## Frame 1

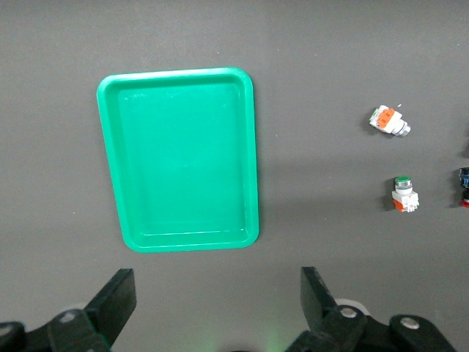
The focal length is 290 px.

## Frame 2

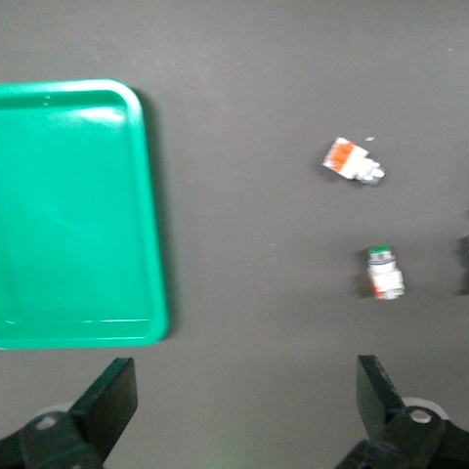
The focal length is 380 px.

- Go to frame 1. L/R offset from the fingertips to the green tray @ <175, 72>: left: 3.6 inches
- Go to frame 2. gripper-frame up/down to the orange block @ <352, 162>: up: 4.9 inches
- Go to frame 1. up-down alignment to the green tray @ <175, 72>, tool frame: up: 8.3 inches
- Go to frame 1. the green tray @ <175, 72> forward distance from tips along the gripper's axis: 13.0 inches
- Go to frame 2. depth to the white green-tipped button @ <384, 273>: 18.2 inches
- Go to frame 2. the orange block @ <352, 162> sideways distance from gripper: right: 4.0 inches
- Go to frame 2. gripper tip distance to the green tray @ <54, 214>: 17.0 inches
